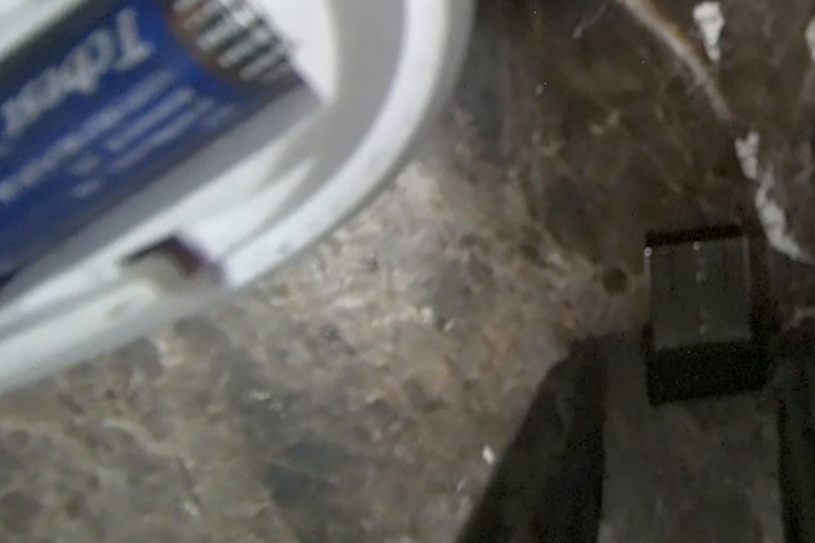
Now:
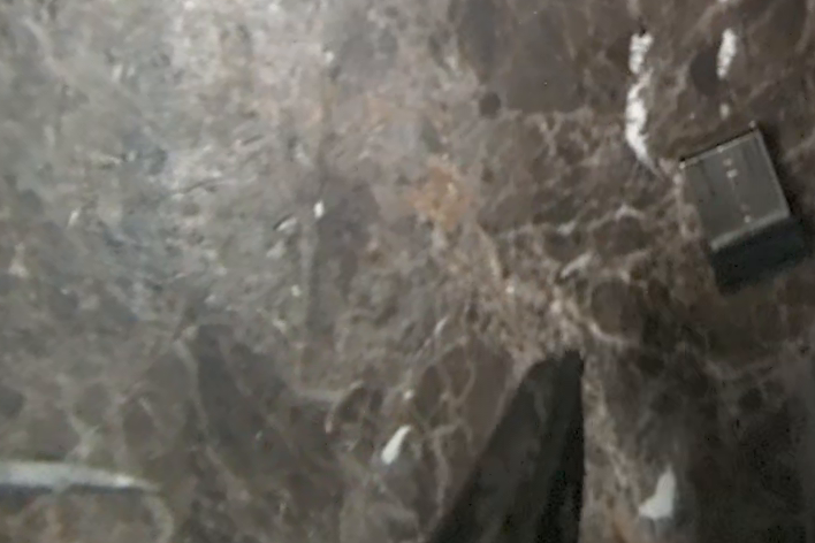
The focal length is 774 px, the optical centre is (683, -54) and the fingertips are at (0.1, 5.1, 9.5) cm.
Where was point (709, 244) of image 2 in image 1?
out of view
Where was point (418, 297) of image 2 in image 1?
[626, 486]
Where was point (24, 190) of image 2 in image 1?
out of view
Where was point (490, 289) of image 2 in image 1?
[695, 446]
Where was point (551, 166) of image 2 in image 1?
[705, 306]
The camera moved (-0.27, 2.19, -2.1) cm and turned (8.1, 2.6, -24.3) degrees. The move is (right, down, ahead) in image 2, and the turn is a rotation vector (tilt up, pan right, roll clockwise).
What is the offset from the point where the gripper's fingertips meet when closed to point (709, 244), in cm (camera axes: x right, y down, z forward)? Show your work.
In image 1: out of view, so can't triangulate
Estimated depth ≈ 11.2 cm
Right of the camera ≈ 0.4 cm
Down from the camera ≈ 4.0 cm
From the fingertips = (right, down, depth) - fingertips = (0.4, 4.0, 11.2) - (0.1, 5.1, 9.5) = (0.3, -1.1, 1.7) cm
Between the fingers? no
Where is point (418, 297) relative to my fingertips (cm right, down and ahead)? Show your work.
In image 1: (626, 486)
Lens distortion: small
Corrected for the turn = (626, 486) rotated by (-8.1, -2.6, 24.3) degrees = (312, 580)
Shift in y = 580 - 297 = 283 px
Pixels from centre = 580 - (-54) = 634 px
Depth = (focal length · move down - pixels from centre · move ahead) / shift = (774 · 2.19 - 634 · (-2.1)) / 283 = (1695.06 - (-1331.4)) / 283 = 3026.46 / 283 = 10.7 cm
Right of the camera ≈ -3.7 cm
Down from the camera ≈ 4.5 cm
From the fingertips = (right, down, depth) - fingertips = (-3.7, 4.5, 10.7) - (0.1, 5.1, 9.5) = (-3.8, -0.6, 1.2) cm
Between the fingers? maybe
